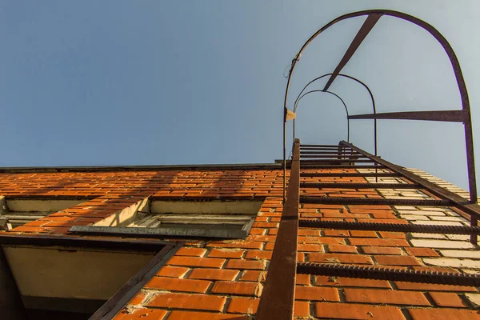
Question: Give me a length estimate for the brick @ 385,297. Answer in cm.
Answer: 25.5 cm

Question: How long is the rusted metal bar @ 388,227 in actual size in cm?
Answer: 51.1 cm

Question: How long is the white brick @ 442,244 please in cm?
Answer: 25.1 cm

